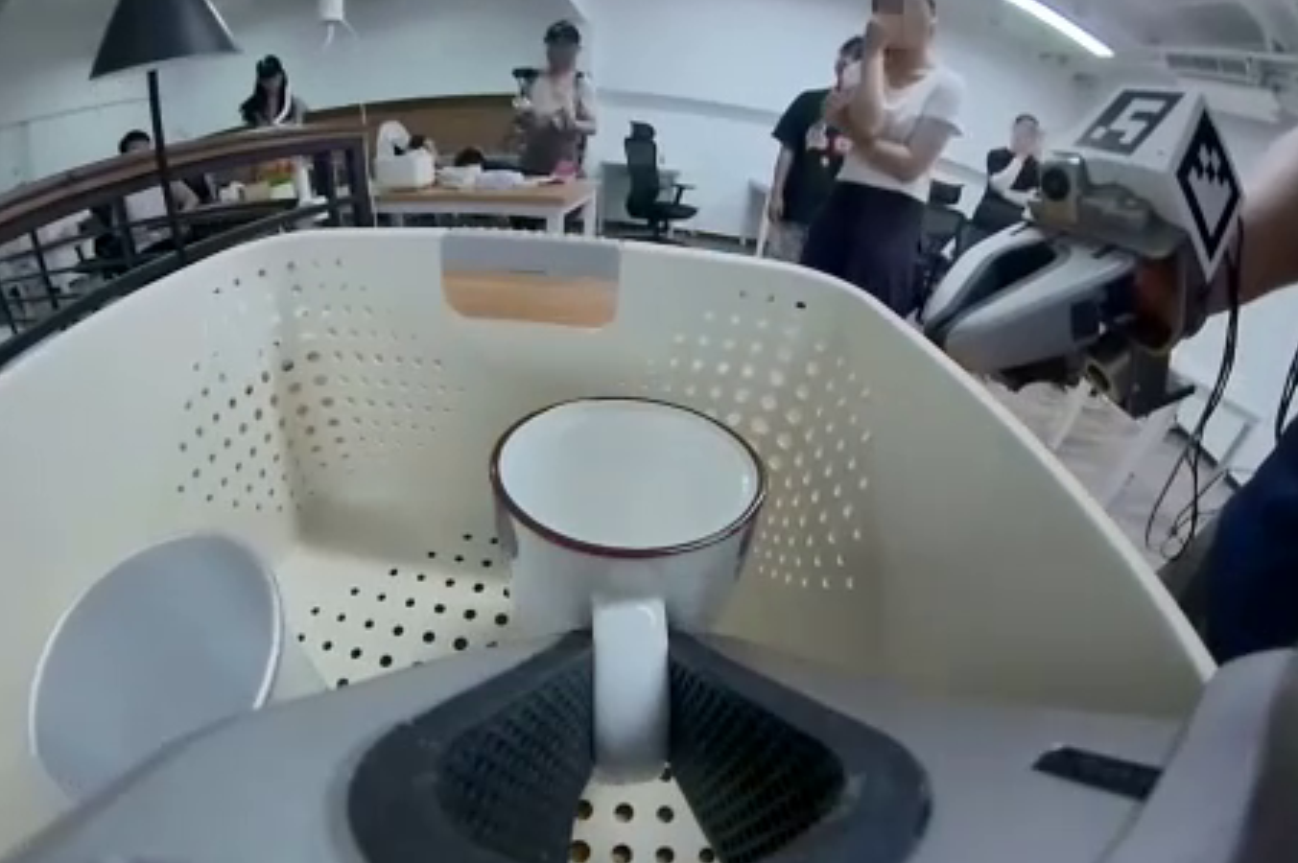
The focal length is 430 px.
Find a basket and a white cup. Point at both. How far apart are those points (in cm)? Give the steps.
Basket: at (1014, 522), depth: about 6.9 cm
White cup: at (628, 493), depth: about 11.0 cm
Offset in the image plane: about 7.8 cm
Depth offset = 11.0 - 6.9 = 4.1 cm
Straight-line distance = sqrt(offset in the image plane^2 + depth offset^2) = sqrt(7.8^2 + 4.1^2) = 8.8 cm
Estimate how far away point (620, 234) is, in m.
4.266
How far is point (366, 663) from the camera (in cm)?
14.8
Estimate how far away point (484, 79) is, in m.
3.586
